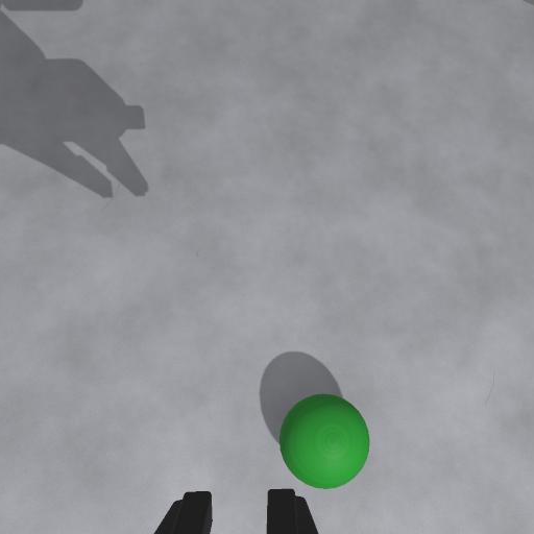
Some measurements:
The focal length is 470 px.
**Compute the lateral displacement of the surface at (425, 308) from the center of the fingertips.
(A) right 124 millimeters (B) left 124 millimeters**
A

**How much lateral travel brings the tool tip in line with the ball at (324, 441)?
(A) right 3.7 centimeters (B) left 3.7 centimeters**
A

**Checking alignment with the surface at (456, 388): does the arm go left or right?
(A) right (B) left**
A

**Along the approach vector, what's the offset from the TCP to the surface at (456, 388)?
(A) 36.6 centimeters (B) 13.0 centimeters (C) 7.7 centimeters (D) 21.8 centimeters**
D

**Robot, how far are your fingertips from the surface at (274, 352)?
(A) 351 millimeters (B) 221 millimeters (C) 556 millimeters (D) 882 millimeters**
B

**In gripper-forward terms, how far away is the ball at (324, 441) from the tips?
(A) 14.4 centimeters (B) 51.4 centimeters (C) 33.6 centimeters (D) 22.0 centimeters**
A

